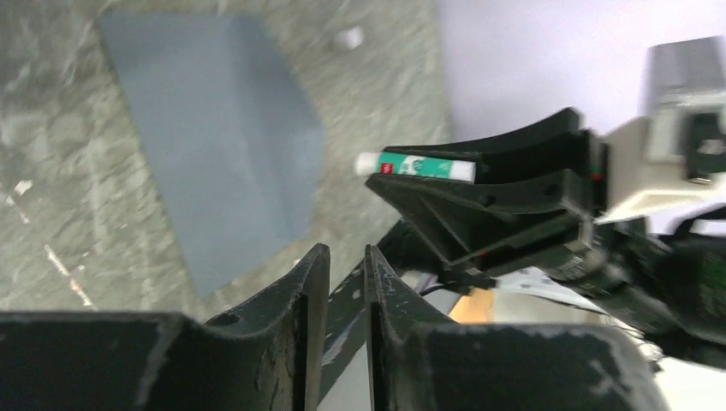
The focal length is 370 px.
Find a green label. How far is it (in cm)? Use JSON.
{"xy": [396, 163], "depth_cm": 23.5}
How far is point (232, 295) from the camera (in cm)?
34.6
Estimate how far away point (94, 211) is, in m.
0.246
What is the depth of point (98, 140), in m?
0.243
